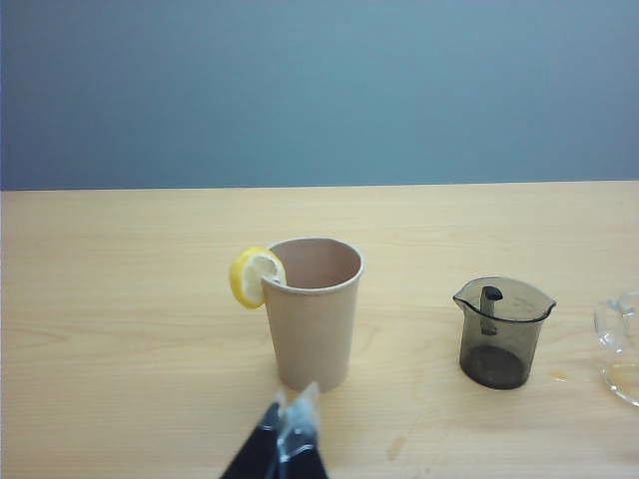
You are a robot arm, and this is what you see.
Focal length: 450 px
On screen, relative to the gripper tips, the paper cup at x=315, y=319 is higher.
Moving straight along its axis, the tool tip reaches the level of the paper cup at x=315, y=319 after 0.160 meters.
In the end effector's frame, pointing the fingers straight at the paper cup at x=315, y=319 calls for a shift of 0.001 meters left and 0.102 meters down.
